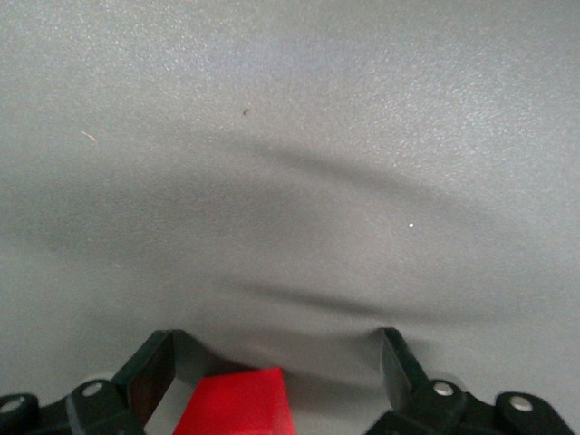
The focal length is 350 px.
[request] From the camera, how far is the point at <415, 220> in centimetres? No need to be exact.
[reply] Around 14 cm.
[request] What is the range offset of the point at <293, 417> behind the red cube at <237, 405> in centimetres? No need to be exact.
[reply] The gap is 2 cm.
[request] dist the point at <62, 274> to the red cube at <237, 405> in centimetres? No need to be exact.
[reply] Around 9 cm.
